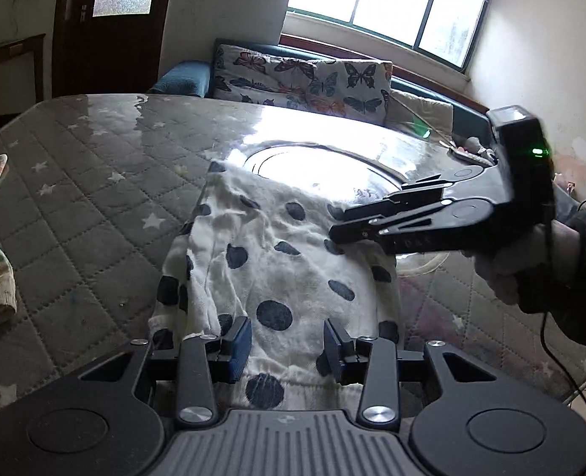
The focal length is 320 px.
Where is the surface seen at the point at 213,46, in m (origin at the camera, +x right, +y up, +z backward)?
(-0.516, 1.264, -1.751)

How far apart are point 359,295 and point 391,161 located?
422 millimetres

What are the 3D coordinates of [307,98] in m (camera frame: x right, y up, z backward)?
(0.092, 0.867, -1.819)

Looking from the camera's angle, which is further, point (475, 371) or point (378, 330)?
point (378, 330)

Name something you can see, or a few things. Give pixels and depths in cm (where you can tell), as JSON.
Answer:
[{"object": "butterfly-print sofa", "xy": [303, 74], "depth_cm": 176.0}, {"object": "cable", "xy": [567, 374]}, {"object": "round glass turntable", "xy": [329, 167]}, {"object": "grey quilted table cover", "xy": [88, 188], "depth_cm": 28.9}]

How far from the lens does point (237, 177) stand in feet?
0.85

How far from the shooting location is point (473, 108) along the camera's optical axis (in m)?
2.35

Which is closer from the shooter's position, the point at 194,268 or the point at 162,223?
the point at 194,268

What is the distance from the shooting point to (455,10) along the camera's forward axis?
2.23 m

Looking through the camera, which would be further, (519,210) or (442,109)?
(442,109)

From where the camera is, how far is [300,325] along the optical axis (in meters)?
0.17

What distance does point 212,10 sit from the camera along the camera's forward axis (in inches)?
63.09

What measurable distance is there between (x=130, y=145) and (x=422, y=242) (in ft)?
1.26

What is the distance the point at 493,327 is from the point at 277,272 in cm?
24.2

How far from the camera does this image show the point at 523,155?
14.4 cm

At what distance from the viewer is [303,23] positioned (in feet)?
7.06

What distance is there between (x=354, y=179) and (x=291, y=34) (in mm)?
2355

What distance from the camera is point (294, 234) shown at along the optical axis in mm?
235
